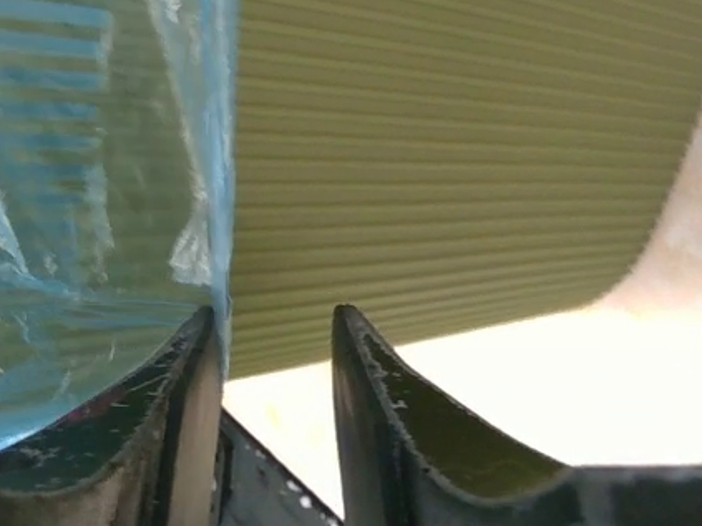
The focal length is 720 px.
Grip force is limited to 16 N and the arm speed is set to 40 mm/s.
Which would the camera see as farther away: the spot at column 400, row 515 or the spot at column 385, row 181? The spot at column 385, row 181.
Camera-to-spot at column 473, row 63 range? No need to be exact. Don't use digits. Seventeen centimetres.
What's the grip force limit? 16 N
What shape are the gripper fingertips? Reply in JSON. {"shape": "tapered, pointed"}
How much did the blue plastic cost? Can't tell from the photo.
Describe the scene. Two dark gripper fingers reach in from the bottom of the view, with a translucent blue plastic film or bag at the left. Behind them is a large olive-green ribbed surface with a rounded corner, and a bright, pale area lies at the lower right.
